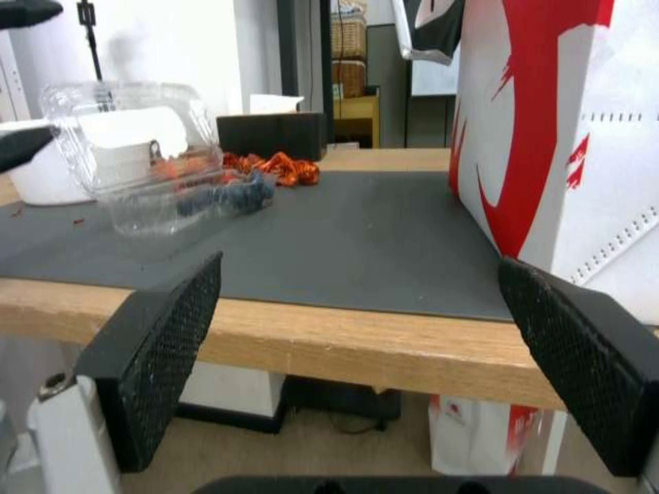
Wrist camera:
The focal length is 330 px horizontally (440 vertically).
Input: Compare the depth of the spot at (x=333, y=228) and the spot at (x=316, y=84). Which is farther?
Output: spot at (x=316, y=84)
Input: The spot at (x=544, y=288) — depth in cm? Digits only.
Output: 9.8
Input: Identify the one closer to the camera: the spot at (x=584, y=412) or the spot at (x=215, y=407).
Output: spot at (x=584, y=412)
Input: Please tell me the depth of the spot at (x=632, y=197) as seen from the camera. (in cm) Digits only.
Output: 18.9
